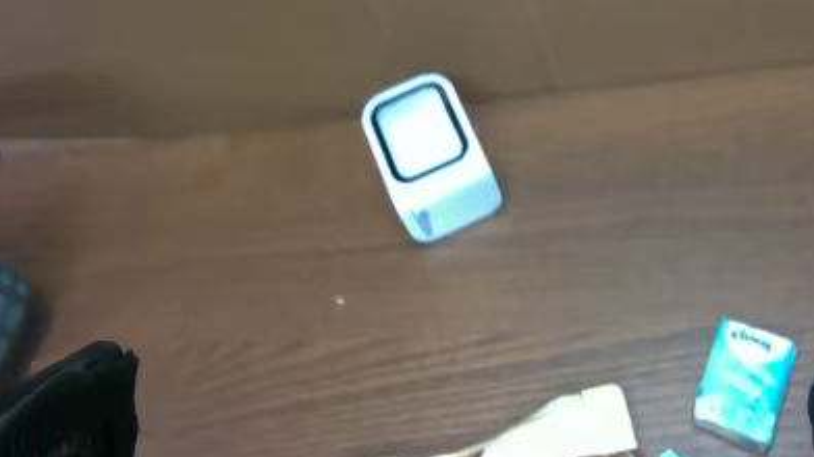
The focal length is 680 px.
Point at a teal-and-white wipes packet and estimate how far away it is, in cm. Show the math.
Position in the image: (752, 358)
Opposite edges: (729, 439), (760, 331)
Size in the image = sqrt((760 - 729)^2 + (439 - 331)^2) = 112 px
Actual size: about 7.6 cm
Distance from the camera = focal length * actual size / size in the image = 680 * 7.6 / 112 = 46.1 cm
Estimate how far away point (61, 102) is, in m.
0.79
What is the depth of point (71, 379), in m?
0.08
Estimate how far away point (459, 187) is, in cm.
58.7
